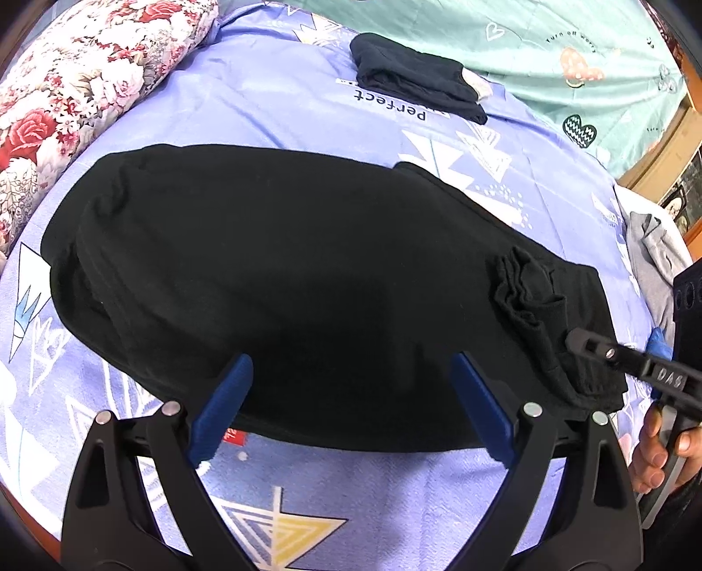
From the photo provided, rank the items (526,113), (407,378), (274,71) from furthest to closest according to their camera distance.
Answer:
(526,113) → (274,71) → (407,378)

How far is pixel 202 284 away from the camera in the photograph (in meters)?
0.139

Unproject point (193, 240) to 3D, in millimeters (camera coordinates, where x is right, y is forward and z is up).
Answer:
(-97, 146, 24)

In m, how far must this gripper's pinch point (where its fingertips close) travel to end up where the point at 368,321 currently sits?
0.033

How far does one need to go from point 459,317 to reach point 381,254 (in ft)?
0.234

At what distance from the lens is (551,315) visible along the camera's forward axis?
0.566 feet

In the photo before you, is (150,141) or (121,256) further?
(150,141)

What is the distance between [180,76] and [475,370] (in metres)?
0.471

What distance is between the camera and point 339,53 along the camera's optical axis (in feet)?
1.127

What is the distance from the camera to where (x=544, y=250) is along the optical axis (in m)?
0.260

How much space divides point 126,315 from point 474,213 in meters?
0.294

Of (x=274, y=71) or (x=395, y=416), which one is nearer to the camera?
(x=395, y=416)

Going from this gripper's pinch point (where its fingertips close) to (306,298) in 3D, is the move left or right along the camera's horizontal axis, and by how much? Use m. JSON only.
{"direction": "left", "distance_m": 0.025}

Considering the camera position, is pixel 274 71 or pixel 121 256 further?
pixel 274 71

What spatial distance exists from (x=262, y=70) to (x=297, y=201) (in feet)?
0.913

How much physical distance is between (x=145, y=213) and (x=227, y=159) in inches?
2.87

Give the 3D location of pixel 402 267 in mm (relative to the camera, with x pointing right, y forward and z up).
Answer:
(36, 184, 8)

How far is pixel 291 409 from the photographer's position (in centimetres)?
12.4

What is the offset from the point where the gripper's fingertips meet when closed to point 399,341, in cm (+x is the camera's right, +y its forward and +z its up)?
(3.0, 2.8, -0.3)

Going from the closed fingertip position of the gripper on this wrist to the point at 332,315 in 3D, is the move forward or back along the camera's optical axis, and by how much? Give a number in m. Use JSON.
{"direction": "forward", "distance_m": 0.024}

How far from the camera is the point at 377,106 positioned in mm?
296

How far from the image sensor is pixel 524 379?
0.168m

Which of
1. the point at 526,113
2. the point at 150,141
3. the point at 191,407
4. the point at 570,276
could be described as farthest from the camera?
the point at 526,113

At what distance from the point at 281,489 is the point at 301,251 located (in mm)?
141

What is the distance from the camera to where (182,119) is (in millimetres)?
227

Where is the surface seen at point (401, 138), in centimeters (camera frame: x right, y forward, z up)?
(6.1, 29.0, 16.9)

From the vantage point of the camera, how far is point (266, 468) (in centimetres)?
11.1
